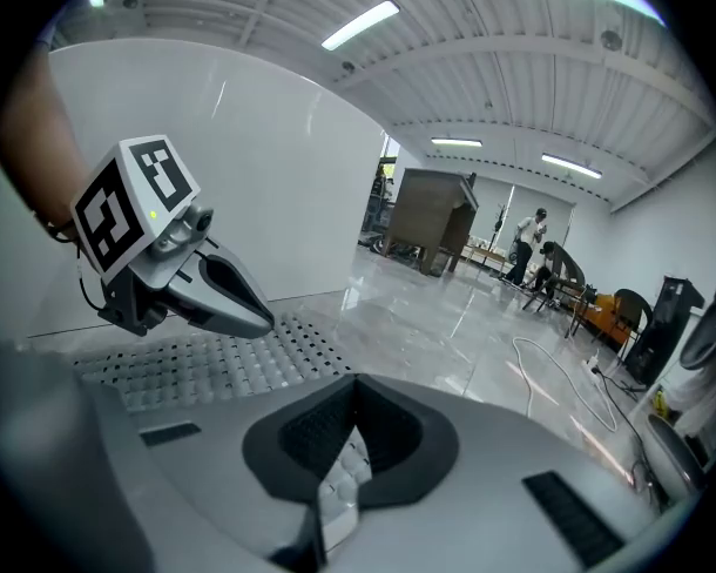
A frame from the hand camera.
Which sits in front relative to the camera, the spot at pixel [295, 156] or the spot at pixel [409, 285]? the spot at pixel [295, 156]
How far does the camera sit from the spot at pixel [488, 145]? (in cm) 272.3 centimetres
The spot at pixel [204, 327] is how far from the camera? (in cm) 12.1 centimetres
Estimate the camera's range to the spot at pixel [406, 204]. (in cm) 125.8 centimetres
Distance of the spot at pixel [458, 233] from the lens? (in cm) 160.8 centimetres
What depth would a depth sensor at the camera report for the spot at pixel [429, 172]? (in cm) 109.0 centimetres
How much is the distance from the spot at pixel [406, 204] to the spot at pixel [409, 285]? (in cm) 72.0 centimetres
